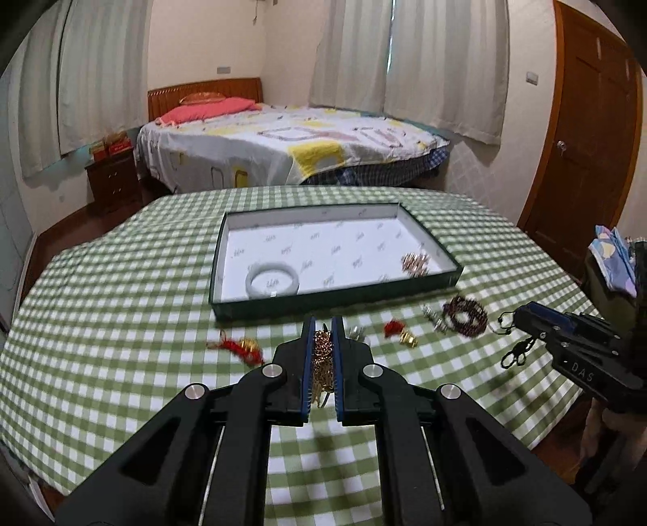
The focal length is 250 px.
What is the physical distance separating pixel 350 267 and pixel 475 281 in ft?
0.676

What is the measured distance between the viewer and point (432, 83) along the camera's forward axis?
1287 mm

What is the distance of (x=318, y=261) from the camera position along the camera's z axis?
0.362 m

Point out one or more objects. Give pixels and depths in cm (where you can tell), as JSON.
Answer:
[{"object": "tray", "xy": [336, 300], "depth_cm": 28.3}, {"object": "white bangle", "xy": [272, 280]}, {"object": "gold chain", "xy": [324, 356]}]

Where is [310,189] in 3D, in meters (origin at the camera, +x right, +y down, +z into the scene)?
(-0.033, -0.185, 0.624)

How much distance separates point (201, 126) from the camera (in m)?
1.243

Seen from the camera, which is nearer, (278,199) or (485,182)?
(278,199)

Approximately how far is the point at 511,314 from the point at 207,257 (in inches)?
18.63

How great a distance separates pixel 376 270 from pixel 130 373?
0.345 meters

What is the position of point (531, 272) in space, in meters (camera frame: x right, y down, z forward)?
(0.420, 0.024, 0.373)

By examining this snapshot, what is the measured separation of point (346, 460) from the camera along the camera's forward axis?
0.157 m

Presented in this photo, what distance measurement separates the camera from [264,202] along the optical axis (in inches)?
21.73

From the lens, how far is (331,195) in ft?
1.962

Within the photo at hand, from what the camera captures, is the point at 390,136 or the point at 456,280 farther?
the point at 390,136

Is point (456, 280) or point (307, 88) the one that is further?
point (307, 88)

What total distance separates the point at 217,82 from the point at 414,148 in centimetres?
220.5

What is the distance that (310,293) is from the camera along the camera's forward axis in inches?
10.45

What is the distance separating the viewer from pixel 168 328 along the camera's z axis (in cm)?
24.8
